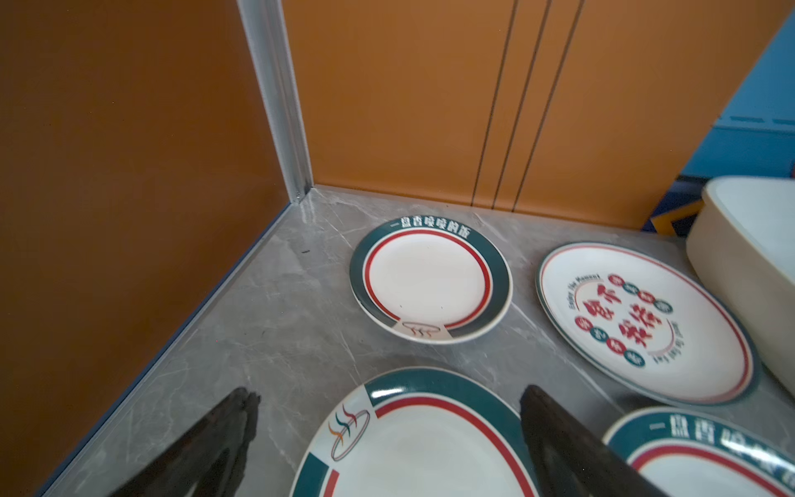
Guess how far the small lettered plate seen at (691, 452) is from the lens.
1. 414 millimeters
2. 120 millimeters
3. 223 millimeters
3
Do we move right or left to line up with the small lettered plate seen at (691, 452)?
1. left
2. right
2
Which vertical adjustment, up or down in the camera picture, aims the jaws straight at the small lettered plate seen at (691, 452)?
1. down
2. up
1
